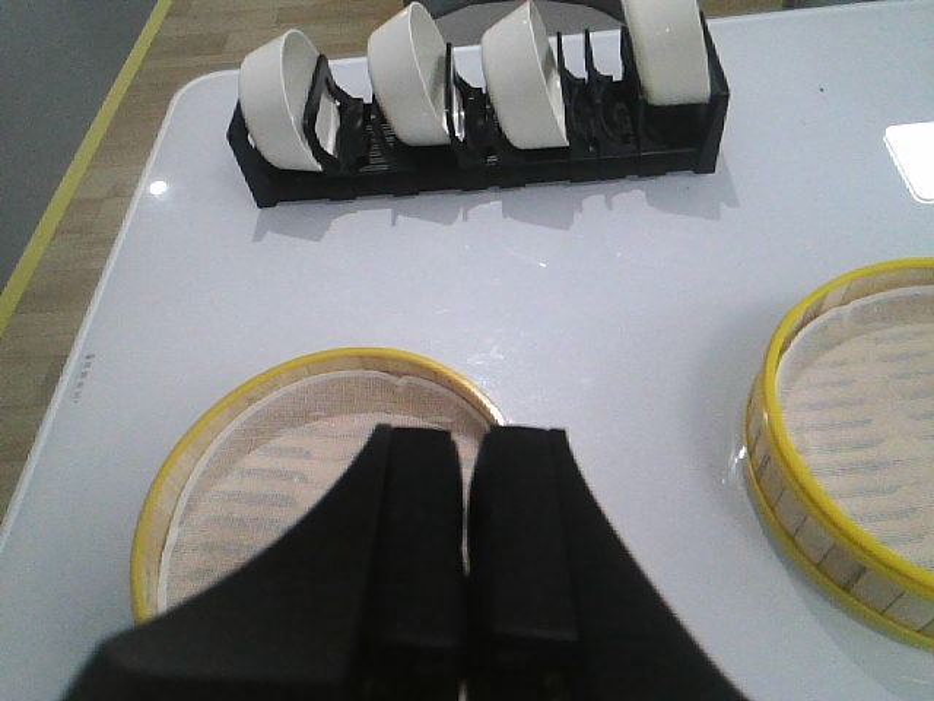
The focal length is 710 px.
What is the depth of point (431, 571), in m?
0.08
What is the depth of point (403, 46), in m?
0.57
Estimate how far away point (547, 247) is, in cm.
57.6
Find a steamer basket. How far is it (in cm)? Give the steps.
Pixel: (841, 400)
Edges: (839, 278), (839, 599)
Size in pixels = 599 - 278 = 321 px
Real size ≈ 18.5 cm
Depth = focal length * real size / size in pixels = 710 * 18.5 / 321 = 40.9 cm
